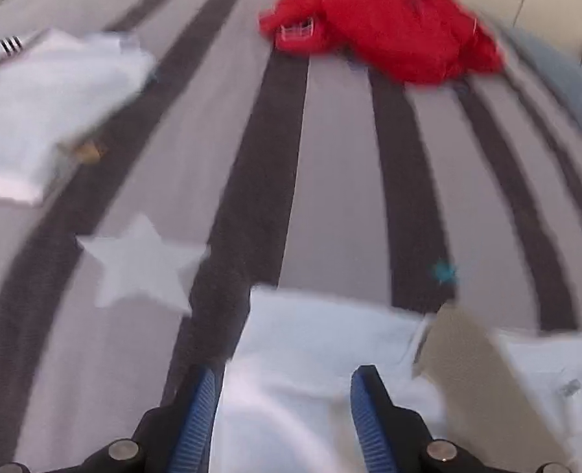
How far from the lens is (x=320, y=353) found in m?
0.167

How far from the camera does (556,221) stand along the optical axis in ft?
0.933

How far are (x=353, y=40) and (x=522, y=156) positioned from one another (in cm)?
20.6

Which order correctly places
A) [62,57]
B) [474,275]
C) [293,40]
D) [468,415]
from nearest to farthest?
[468,415] < [474,275] < [62,57] < [293,40]

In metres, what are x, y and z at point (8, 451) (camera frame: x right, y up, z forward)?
(-0.123, -0.090, 0.122)

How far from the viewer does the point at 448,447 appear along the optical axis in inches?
2.86

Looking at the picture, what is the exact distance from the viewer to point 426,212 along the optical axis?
25.9 cm

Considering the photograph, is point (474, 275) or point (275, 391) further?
point (474, 275)

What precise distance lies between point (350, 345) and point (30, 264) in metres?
0.171

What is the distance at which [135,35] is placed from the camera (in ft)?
1.257

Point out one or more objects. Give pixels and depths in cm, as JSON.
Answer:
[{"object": "beige collar", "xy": [479, 381], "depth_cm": 14.9}, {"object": "striped bedspread", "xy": [337, 168], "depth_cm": 27.4}, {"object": "crumpled red garment", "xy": [389, 25], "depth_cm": 37.5}]

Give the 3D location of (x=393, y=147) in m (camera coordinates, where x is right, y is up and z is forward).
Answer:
(0.080, 0.071, 0.304)

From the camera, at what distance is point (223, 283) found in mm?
196

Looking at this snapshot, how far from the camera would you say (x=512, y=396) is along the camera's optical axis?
0.144 metres

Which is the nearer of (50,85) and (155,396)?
(155,396)

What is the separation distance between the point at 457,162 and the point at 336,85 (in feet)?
0.438

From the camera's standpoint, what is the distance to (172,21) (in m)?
0.417

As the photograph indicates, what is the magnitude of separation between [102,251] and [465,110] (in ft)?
1.192
